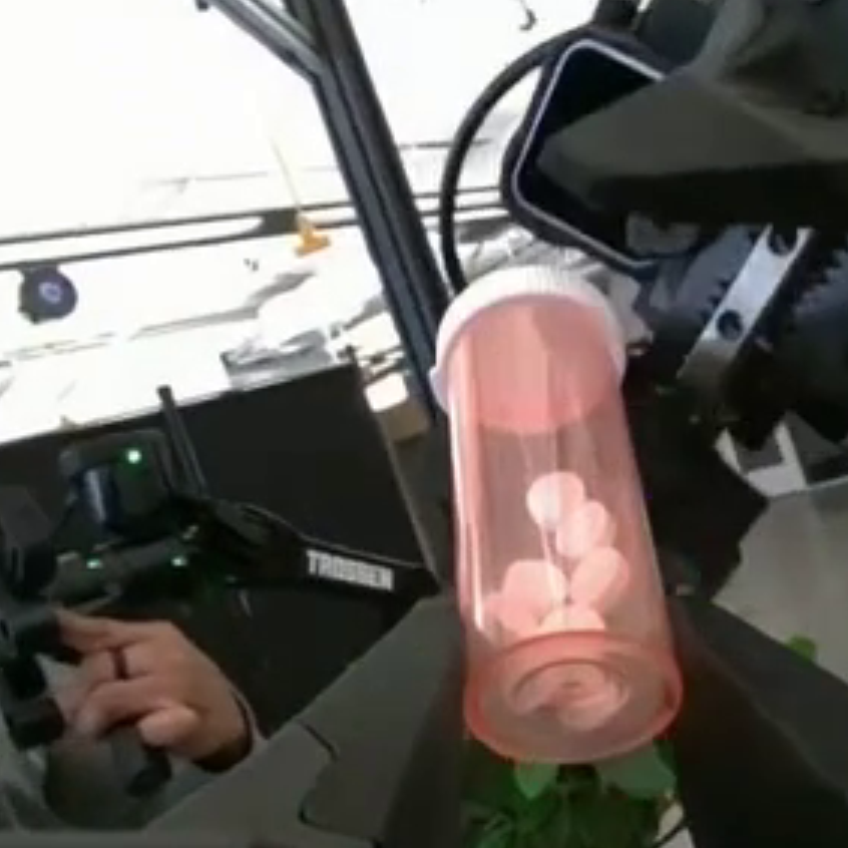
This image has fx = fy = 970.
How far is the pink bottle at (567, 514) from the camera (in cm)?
11.1
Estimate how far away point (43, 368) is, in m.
2.972
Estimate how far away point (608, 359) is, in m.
0.125
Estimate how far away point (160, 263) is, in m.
3.082
